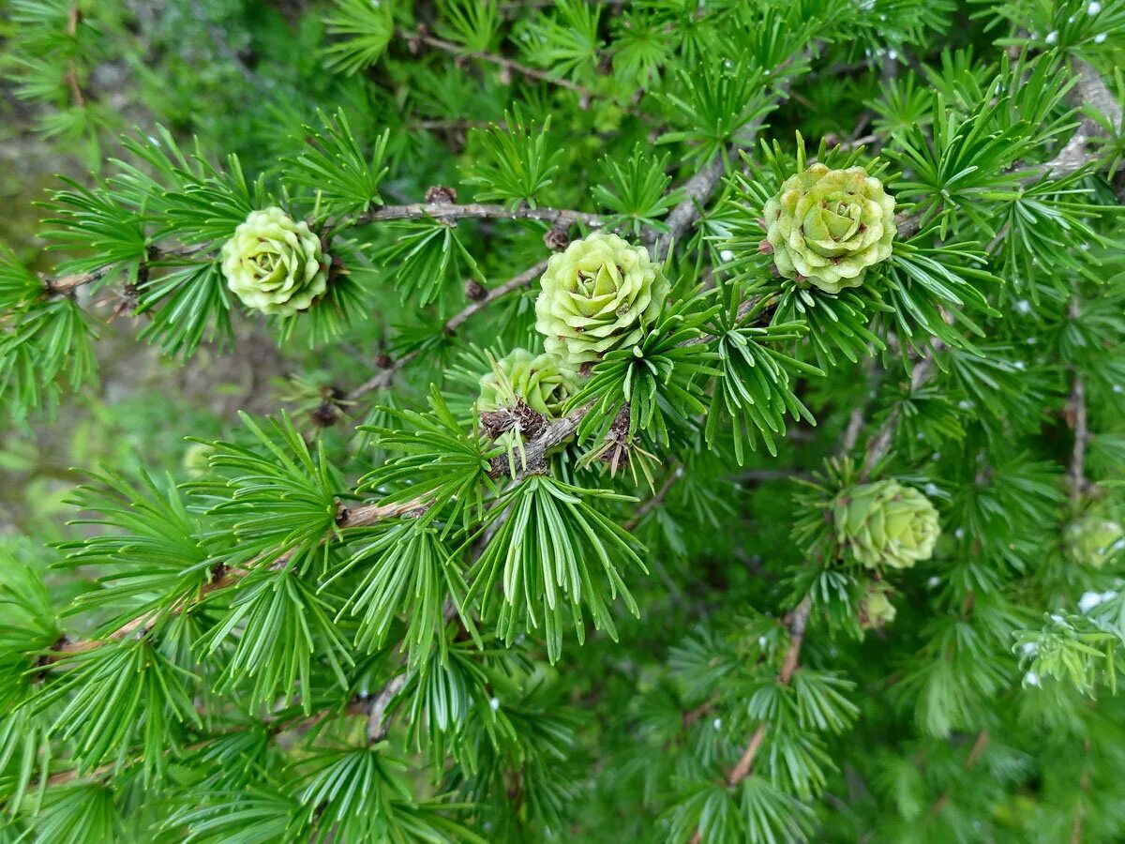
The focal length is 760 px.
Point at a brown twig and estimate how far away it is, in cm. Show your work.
Location: (234, 576)
Opposite edges: (49, 660), (420, 499)
Span in pixels = sqrt((420 - 49)^2 + (660 - 499)^2) = 404 px
Actual span: about 7.8 cm
Depth = focal length * actual span / span in pixels = 760 * 7.8 / 404 = 14.7 cm
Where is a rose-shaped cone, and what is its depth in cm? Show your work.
Location: (597, 298)
Opposite edges: (544, 343), (648, 257)
Span in pixels = sqrt((648 - 544)^2 + (343 - 257)^2) = 135 px
Actual span: about 2.4 cm
Depth = focal length * actual span / span in pixels = 760 * 2.4 / 135 = 13.5 cm
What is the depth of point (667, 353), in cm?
12.7
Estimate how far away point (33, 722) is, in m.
0.15
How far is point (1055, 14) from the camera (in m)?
0.16
